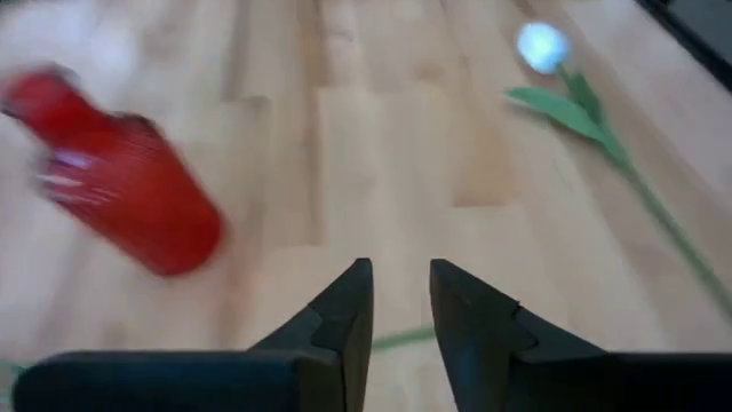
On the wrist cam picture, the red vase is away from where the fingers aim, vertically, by 0.009 meters up.
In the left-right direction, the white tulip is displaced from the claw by 0.132 meters right.
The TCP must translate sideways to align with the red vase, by 0.128 meters left.
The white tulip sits 0.298 meters from the camera.
